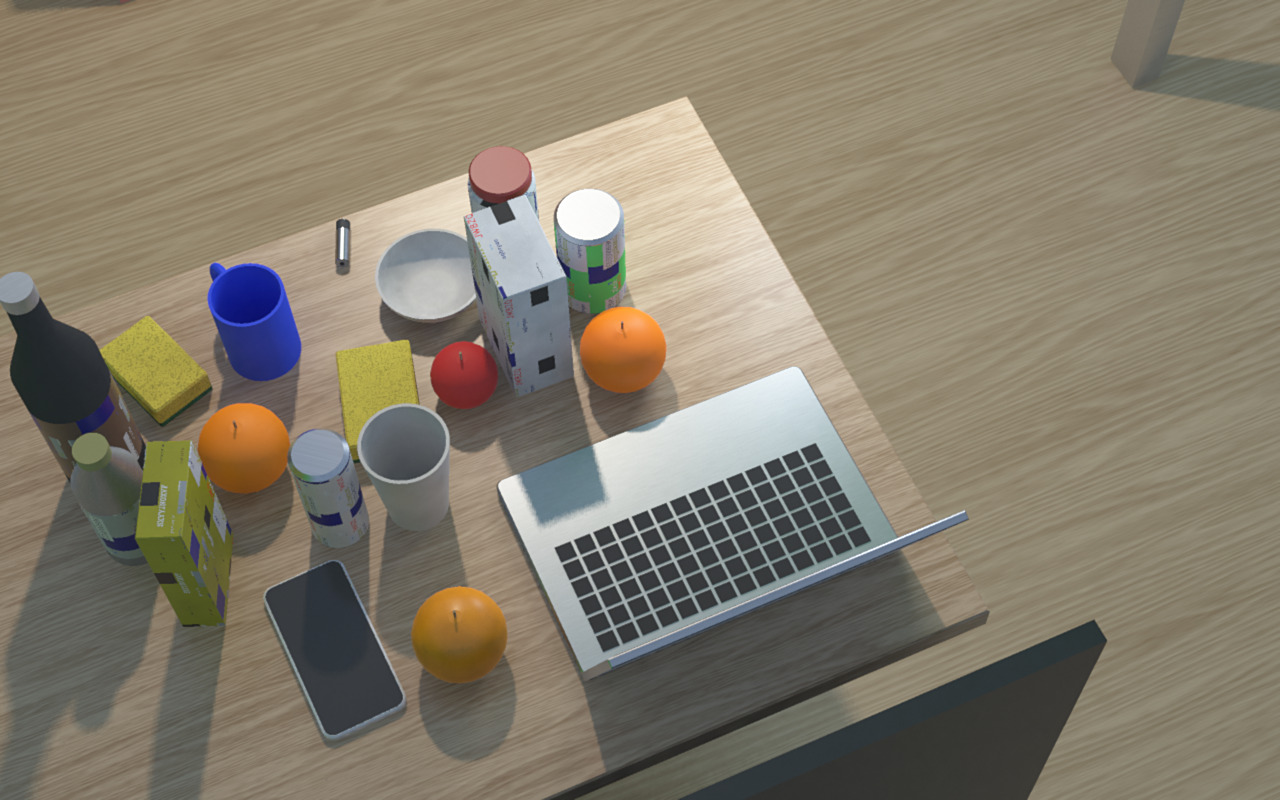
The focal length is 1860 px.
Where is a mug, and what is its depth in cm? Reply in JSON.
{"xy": [248, 303], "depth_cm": 178.8}
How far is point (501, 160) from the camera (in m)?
1.794
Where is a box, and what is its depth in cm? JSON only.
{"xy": [520, 295], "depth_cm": 163.4}
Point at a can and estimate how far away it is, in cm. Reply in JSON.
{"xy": [328, 487], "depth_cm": 159.2}
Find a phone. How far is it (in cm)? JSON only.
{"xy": [334, 650], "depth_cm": 163.2}
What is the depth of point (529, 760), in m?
1.587
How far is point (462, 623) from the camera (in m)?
1.571
